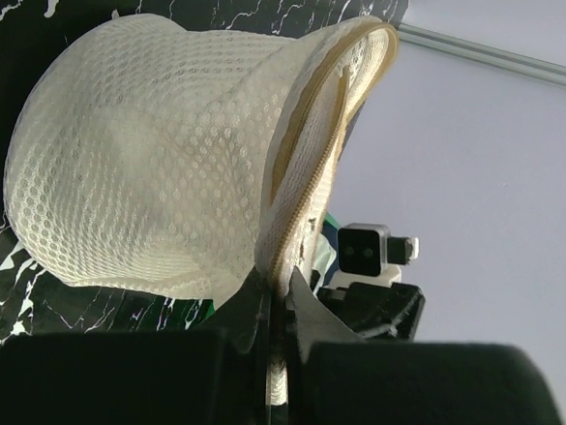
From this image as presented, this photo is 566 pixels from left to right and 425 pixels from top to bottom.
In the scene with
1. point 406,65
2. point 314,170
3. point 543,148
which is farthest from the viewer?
point 406,65

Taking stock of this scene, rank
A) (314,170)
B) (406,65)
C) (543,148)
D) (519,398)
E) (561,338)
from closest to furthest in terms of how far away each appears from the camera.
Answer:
(519,398) < (314,170) < (561,338) < (543,148) < (406,65)

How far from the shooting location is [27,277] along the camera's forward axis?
0.19 metres

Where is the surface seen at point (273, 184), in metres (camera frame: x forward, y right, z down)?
(0.119, -0.003, -0.009)

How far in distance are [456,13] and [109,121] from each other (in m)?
0.84

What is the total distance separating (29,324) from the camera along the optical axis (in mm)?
205

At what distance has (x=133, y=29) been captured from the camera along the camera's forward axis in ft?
0.57

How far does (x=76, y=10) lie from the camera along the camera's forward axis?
6.41 inches

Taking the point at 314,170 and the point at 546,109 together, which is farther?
the point at 546,109

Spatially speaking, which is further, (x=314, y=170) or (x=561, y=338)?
(x=561, y=338)

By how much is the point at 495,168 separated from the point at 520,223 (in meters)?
0.12

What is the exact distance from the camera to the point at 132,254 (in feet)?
0.57

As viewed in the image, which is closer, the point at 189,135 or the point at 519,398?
the point at 519,398

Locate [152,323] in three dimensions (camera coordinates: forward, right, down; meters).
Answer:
(0.332, -0.116, 0.099)

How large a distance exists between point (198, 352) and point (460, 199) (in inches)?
33.39

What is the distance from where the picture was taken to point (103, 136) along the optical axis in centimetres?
15.6

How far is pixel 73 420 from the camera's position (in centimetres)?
2.9

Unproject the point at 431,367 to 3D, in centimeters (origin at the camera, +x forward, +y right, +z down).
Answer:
(3.1, 1.3, 1.3)

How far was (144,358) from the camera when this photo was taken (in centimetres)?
3.2

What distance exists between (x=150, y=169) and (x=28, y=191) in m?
0.06

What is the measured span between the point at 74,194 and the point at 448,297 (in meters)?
0.76

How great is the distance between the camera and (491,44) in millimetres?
812

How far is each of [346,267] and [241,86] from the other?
22.5cm
